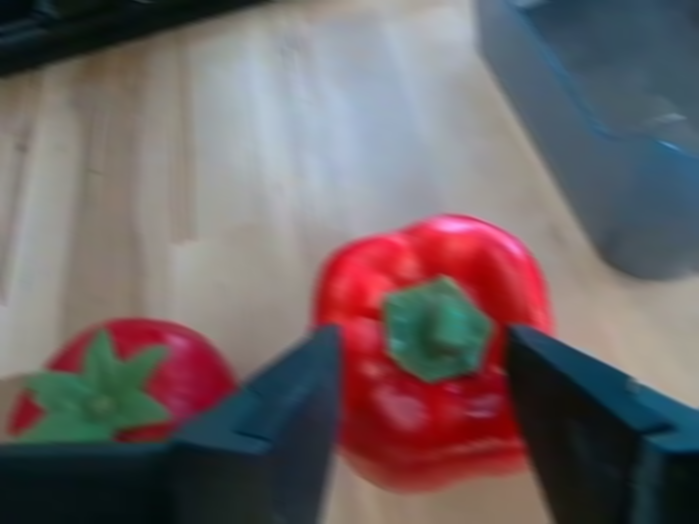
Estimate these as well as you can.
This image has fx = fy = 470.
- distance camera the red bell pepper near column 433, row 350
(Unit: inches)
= 4.4
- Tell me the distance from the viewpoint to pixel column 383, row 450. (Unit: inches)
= 4.2
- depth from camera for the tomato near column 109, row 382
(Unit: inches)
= 5.7
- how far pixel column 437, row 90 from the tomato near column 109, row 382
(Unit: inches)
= 8.0
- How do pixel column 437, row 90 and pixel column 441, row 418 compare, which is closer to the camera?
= pixel column 441, row 418
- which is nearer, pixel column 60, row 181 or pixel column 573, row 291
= pixel column 573, row 291
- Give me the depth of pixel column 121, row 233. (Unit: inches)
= 9.9
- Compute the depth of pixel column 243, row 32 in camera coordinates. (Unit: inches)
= 12.1
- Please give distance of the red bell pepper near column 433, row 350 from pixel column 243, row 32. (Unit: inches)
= 10.8
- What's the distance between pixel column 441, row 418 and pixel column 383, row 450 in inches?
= 0.6
